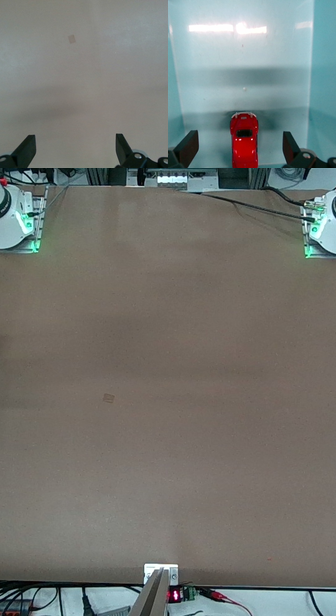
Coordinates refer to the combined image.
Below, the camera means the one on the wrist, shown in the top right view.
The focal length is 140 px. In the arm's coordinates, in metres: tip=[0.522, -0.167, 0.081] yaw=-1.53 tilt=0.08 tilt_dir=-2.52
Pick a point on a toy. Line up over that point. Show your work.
Toy: pixel (243, 145)
Spot straight below the gripper: (242, 109)
Gap right in the picture ≈ 0.002 m
Gap up in the picture ≈ -0.036 m
Picture right, in the arm's axes = (cos(yaw), sin(yaw)) = (cos(-1.53), sin(-1.53)) = (0.041, -0.999)
Picture up, in the arm's axes = (-sin(yaw), cos(yaw)) = (0.999, 0.041)
Move = gap right × picture right + gap up × picture up = 0.002 × (0.041, -0.999) + (-0.036) × (0.999, 0.041) = (-0.036, -0.003) m
Goal = tip + move = (0.522, -0.167) + (-0.036, -0.003) = (0.486, -0.170) m
Length of the move = √((-0.036)² + (-0.003)²) = 0.036 m
Lined up before the move (within 0.02 m)? 0.036 ≥ 0.02, so no
